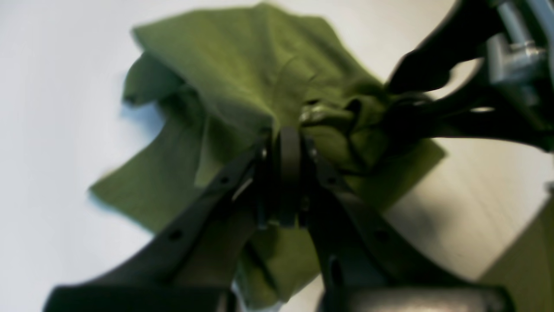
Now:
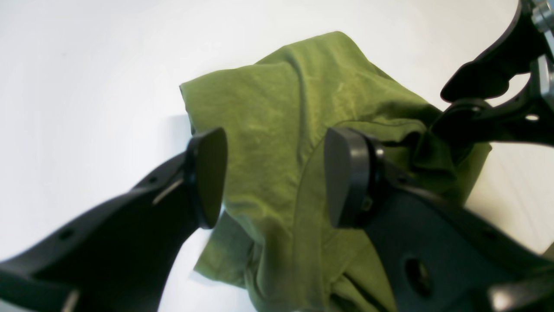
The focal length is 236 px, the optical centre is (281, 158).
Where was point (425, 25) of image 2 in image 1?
[375, 14]
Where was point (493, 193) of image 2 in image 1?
[445, 188]
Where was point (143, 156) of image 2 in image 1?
[44, 175]
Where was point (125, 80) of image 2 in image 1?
[23, 80]
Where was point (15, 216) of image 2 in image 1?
out of view
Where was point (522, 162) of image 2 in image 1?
[472, 152]
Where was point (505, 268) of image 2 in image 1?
on the gripper
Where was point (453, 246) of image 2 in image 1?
on the gripper
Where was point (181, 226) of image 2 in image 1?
on the gripper
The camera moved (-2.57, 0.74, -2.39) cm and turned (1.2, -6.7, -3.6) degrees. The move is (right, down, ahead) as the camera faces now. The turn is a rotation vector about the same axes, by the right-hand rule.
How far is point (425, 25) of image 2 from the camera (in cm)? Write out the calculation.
Same point in image 1: (375, 14)
Lens distortion: small
Corrected for the turn = (375, 14) rotated by (-1.2, 6.7, 3.6) degrees = (417, 20)
Shift in x = 417 - 425 = -8 px, too small to triangulate
Depth by eye ≈ 30.7 cm
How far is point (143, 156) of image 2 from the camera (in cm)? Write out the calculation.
Same point in image 1: (44, 175)
Lens distortion: small
Corrected for the turn = (44, 175) rotated by (-1.2, 6.7, 3.6) degrees = (93, 165)
Shift in x = 93 - 143 = -50 px
Pixels from centre = 93 - 281 = -188 px
Depth = (focal length · move right - pixels from centre · move ahead) / shift = (236 · (-2.57) - (-188) · (-2.39)) / (-50) = (-606.52 - 449.32) / (-50) = -1055.84 / (-50) = 21.1 cm
